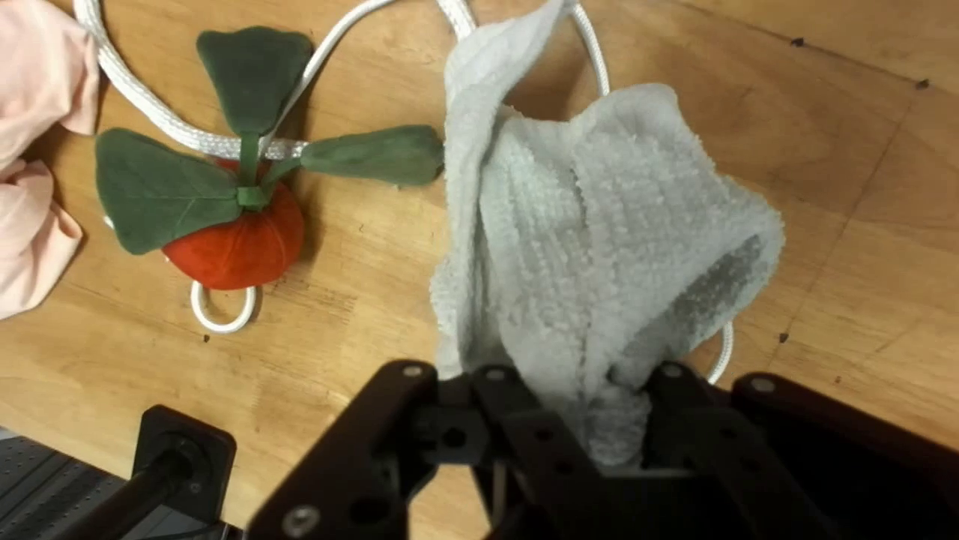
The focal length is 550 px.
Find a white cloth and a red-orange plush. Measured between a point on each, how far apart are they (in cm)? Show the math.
White cloth: at (614, 253), depth ≈ 12.7 cm
Red-orange plush: at (234, 256), depth ≈ 31.6 cm
Gap in the image plane ≈ 17.3 cm
Depth gap = 31.6 - 12.7 = 18.9 cm
Total distance = sqrt(gap in the image plane^2 + depth gap^2) = sqrt(17.3^2 + 18.9^2) = 25.6 cm
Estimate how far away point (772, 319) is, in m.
0.34
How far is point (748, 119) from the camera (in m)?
0.31
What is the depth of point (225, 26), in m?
0.35
